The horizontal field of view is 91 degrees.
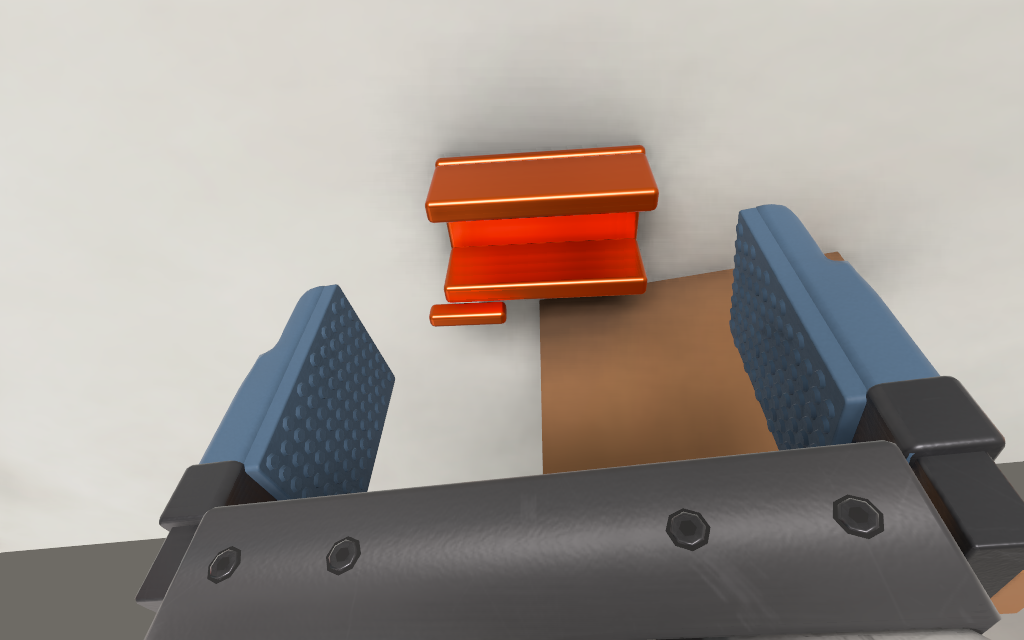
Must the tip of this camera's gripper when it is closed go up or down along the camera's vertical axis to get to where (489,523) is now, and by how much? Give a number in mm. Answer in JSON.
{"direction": "down", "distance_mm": 29}

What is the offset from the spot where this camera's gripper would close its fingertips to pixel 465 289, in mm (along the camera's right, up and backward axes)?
(-24, 7, -48)

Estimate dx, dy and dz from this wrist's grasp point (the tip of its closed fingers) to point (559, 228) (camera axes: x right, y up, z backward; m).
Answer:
(0.011, 0.031, -0.059)

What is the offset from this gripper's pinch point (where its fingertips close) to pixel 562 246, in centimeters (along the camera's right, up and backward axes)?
(1.2, 2.4, -6.0)

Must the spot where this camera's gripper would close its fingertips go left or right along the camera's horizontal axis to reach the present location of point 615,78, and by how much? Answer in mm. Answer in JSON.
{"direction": "right", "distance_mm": 25}

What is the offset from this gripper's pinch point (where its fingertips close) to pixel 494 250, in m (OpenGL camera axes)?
(-0.014, 0.023, -0.062)

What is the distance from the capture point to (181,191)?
18.9cm

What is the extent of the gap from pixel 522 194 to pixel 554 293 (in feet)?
0.130

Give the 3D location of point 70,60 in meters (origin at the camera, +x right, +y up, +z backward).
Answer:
(-0.138, 0.081, -0.158)

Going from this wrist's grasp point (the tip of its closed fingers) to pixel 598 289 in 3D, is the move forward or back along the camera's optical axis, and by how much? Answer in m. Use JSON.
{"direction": "forward", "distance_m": 0.046}

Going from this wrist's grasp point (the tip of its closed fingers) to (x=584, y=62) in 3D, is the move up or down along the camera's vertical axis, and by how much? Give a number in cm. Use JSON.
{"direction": "up", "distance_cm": 7.5}

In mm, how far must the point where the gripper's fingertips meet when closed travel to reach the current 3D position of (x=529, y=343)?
110

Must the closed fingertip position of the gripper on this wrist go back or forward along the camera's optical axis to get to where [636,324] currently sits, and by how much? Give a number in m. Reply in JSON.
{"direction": "forward", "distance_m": 0.067}

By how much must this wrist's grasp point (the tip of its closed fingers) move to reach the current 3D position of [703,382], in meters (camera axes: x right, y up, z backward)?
(0.058, -0.025, -0.040)

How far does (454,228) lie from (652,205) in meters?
0.074

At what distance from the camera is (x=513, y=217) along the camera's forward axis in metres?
0.159

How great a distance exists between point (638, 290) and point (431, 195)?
7.7 centimetres

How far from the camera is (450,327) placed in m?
0.235

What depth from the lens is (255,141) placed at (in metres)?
0.175

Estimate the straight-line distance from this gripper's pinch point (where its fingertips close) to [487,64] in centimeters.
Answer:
8.0
